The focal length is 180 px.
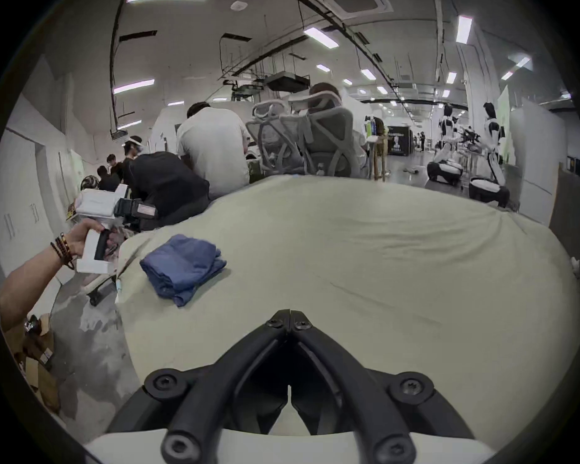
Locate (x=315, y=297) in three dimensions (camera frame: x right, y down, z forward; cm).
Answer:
(4.3, 11.2, 28.7)

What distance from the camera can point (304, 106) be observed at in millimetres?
809

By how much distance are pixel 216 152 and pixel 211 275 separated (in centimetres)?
81.9

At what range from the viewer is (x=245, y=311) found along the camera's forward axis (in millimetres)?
275

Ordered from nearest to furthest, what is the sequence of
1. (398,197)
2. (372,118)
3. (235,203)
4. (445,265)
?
(445,265) < (398,197) < (235,203) < (372,118)

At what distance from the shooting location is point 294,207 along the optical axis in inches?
25.77

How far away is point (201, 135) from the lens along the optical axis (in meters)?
0.840

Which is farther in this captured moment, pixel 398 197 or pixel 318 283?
pixel 398 197

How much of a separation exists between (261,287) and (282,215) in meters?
0.330

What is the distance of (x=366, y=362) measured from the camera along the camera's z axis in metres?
0.172

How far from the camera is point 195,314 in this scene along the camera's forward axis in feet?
0.882

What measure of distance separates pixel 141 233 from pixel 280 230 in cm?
71.4

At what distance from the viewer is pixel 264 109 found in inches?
48.32

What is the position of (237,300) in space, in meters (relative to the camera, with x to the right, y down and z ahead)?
(-0.097, 0.124, 0.300)

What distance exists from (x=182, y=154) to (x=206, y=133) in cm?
19.8

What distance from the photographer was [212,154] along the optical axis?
0.892 m

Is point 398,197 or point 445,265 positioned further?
point 398,197

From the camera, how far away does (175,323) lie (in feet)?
0.813

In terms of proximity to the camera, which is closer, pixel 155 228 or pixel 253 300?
pixel 253 300

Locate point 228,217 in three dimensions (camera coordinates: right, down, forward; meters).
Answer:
(-0.243, -0.056, 0.668)

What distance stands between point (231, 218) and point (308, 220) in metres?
0.299

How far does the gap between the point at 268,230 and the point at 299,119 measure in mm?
711

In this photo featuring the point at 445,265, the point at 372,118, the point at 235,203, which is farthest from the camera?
the point at 372,118
